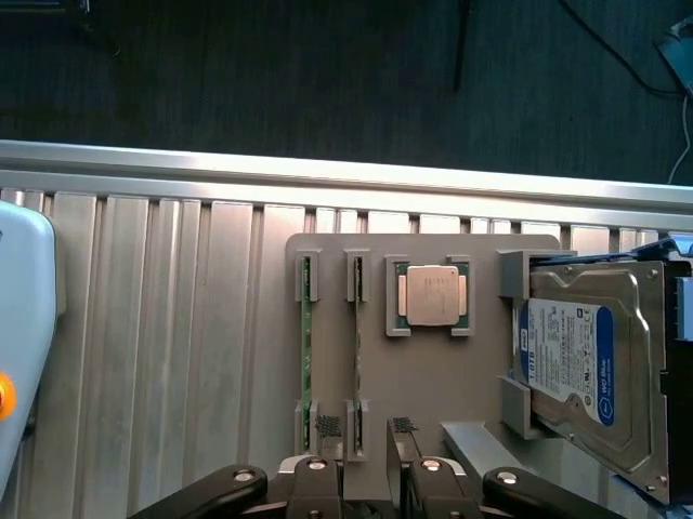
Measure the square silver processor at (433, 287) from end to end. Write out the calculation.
Real span ≈ 4.3 cm
Edges: (433, 266), (433, 325)
Apparent span = 325 - 266 = 59 px
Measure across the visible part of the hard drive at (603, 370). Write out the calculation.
Real span ≈ 9.9 cm
Edges: (603, 263), (603, 462)
Apparent span = 462 - 263 = 199 px
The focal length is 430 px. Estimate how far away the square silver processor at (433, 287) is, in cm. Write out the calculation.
Distance = focal length * real span / apparent span = 430 * 4.3 / 59 = 31.3 cm
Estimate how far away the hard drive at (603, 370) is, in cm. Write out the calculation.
Distance = focal length * real span / apparent span = 430 * 9.9 / 199 = 21.4 cm
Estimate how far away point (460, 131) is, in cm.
119.8
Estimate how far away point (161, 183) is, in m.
0.323
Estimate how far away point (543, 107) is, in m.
1.218
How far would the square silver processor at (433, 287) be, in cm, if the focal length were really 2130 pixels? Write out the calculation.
Distance = focal length * real span / apparent span = 2130 * 4.3 / 59 = 155.2 cm
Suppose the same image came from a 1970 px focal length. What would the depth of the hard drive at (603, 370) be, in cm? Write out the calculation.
Distance = focal length * real span / apparent span = 1970 * 9.9 / 199 = 98.0 cm
